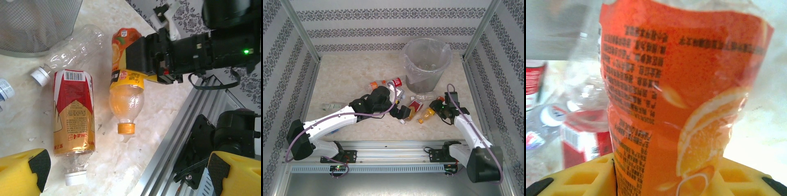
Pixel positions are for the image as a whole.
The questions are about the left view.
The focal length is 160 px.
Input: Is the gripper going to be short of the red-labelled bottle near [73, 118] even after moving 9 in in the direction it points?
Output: no
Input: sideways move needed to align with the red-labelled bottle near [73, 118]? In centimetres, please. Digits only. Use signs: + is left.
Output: 8.4
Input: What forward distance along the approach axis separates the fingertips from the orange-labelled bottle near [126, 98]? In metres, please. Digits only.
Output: 0.173
